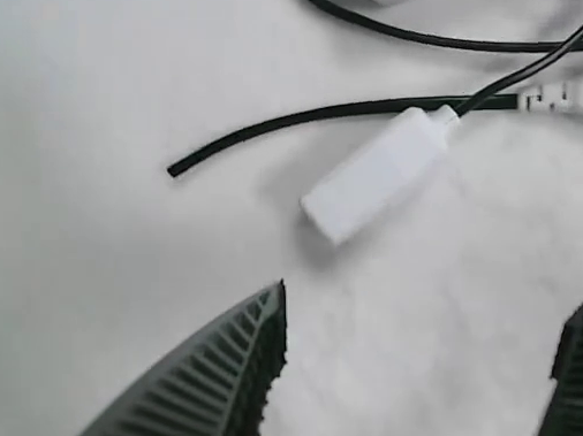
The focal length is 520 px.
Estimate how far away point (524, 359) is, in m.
0.165
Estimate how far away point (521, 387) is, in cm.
16.7
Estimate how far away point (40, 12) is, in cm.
16.0
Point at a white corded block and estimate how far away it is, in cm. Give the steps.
Pixel: (377, 175)
Opposite edges: (318, 226), (453, 111)
Span in the image = √((453 - 318)² + (226 - 111)²) = 177 px
True span ≈ 5.1 cm
Distance = focal length · true span / span in the image = 520 · 5.1 / 177 = 15.0 cm
